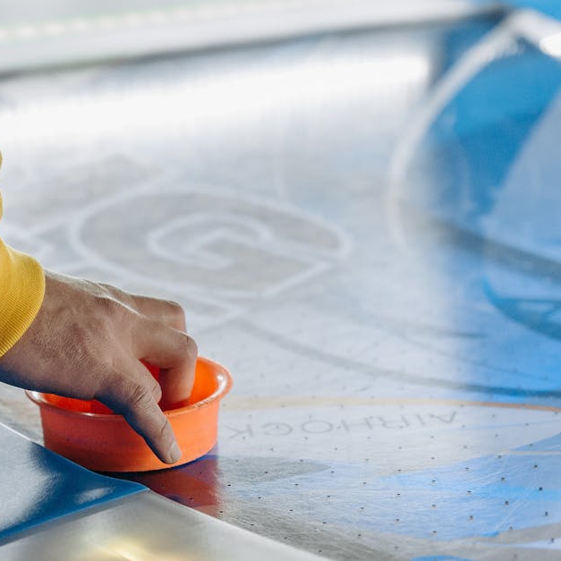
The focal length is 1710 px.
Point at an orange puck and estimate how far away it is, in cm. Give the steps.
Pixel: (119, 438)
Opposite edges: (44, 441), (217, 411)
Apparent span = sqrt((217 - 44)^2 + (441 - 411)^2) = 176 px
Real span ≈ 9.8 cm
Distance from the camera = focal length * real span / apparent span = 1710 * 9.8 / 176 = 95.2 cm
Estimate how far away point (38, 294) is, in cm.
86.0
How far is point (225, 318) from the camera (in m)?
1.23
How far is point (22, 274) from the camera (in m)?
0.86
